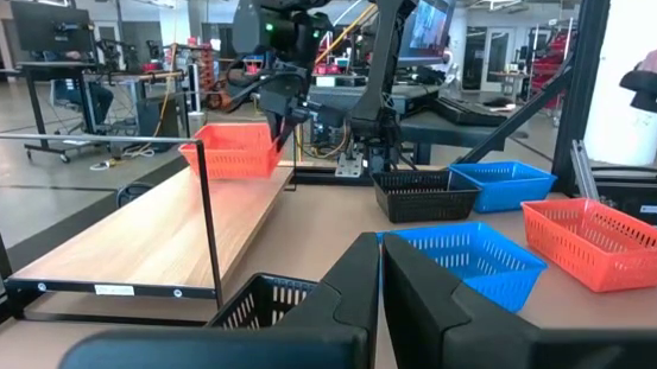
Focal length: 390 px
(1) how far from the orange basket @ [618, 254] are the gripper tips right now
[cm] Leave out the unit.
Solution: 43.9
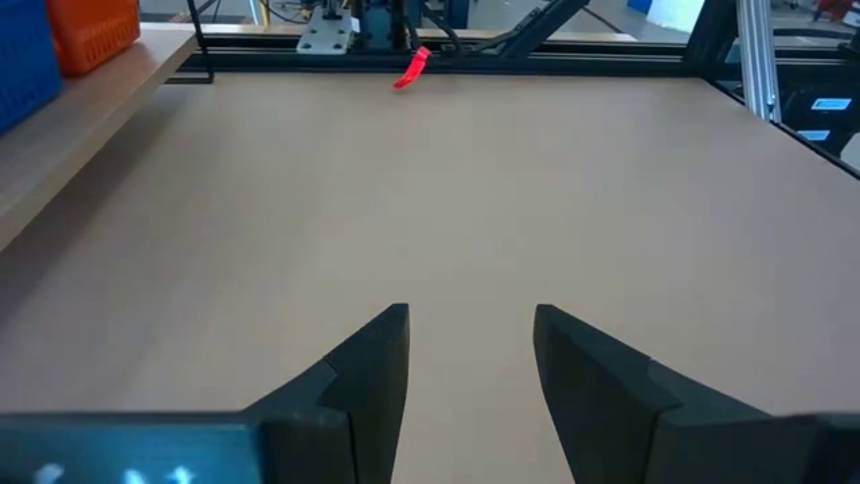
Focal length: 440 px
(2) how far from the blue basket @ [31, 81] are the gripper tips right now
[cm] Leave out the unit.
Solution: 31.1
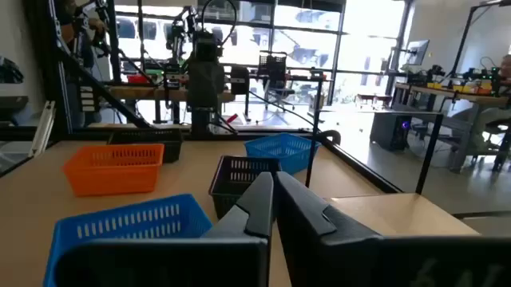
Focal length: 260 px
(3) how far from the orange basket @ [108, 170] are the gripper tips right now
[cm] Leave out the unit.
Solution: 41.2
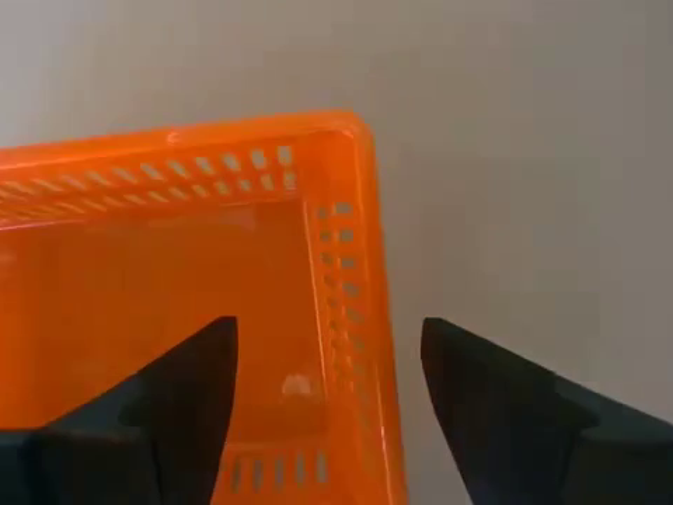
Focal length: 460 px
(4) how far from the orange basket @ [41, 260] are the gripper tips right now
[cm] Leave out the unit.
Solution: 10.4
